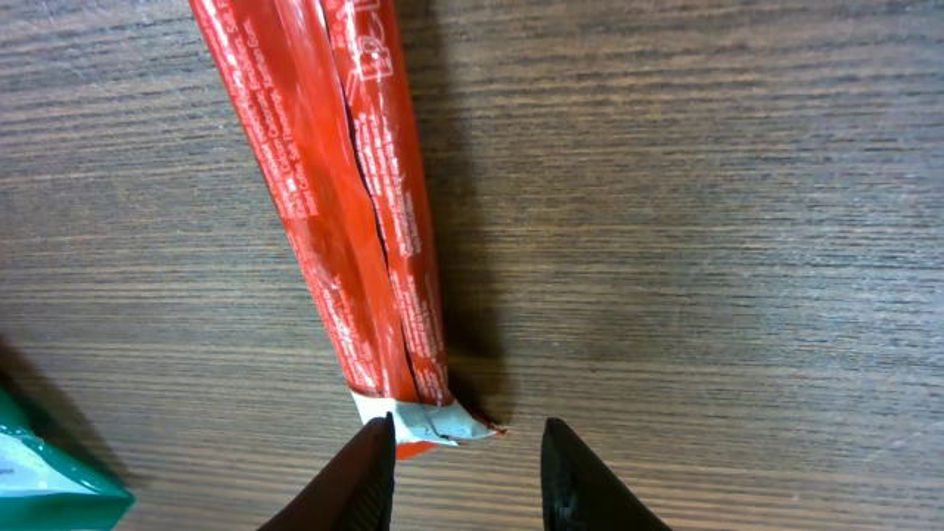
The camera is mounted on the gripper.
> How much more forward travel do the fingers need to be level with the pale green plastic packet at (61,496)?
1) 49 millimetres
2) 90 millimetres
1) 49 millimetres
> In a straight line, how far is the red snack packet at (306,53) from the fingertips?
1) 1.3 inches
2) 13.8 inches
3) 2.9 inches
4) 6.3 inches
3) 2.9 inches
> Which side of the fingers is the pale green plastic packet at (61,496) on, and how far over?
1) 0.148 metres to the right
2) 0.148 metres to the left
2) 0.148 metres to the left
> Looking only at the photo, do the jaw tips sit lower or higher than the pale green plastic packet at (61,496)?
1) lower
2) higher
2) higher
